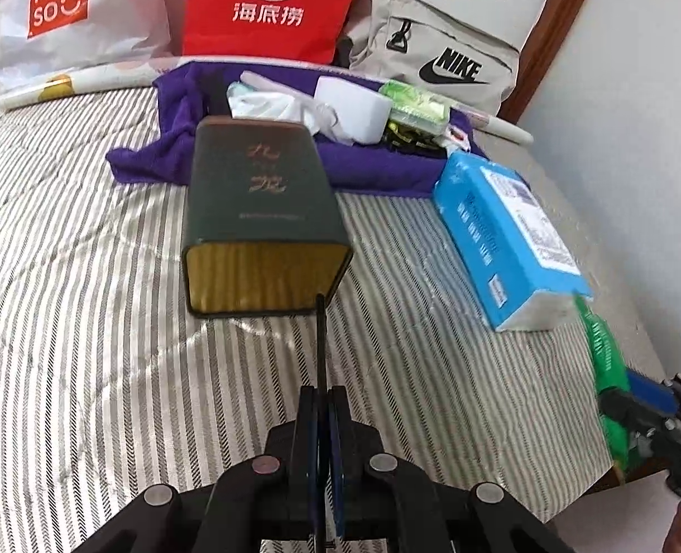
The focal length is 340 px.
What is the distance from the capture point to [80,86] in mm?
278

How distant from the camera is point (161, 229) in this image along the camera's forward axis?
209 millimetres

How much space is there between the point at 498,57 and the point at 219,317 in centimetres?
64.3

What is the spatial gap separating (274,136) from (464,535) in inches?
8.49

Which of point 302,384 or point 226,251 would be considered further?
point 302,384

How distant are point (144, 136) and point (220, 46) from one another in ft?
0.74

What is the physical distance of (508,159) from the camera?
509 millimetres

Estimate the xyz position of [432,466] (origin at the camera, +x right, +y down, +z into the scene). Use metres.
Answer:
(0.053, 0.104, 0.166)

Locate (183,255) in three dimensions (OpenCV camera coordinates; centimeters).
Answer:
(-6.8, -1.0, 13.8)

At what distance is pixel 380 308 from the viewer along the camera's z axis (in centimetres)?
22.2

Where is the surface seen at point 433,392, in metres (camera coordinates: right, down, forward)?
(0.058, 0.070, 0.196)

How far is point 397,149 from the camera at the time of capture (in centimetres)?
35.0

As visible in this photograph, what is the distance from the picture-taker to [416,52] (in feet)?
1.46

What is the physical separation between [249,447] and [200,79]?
1.190 ft

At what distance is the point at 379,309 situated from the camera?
0.22 metres

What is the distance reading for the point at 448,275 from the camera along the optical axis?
266mm

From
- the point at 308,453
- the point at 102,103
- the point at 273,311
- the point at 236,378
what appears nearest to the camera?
the point at 308,453

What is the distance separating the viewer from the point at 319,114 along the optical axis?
279 mm

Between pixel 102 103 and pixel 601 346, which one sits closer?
pixel 601 346

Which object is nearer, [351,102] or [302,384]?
[302,384]

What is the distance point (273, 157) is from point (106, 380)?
151mm

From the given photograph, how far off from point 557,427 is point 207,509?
10.24 inches

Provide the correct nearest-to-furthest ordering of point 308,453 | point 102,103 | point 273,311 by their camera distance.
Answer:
point 308,453
point 273,311
point 102,103
